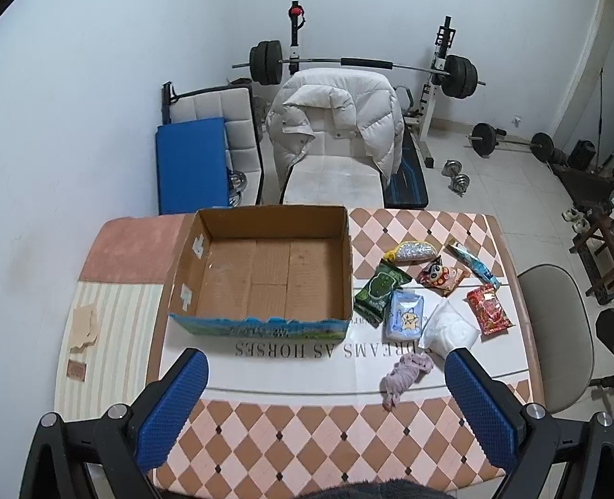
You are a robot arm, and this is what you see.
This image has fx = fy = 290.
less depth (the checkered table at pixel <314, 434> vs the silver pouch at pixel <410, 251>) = The checkered table
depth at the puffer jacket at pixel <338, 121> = 117 cm
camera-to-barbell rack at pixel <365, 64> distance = 154 cm
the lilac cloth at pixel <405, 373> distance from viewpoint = 46 cm
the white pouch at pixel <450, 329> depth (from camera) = 49 cm
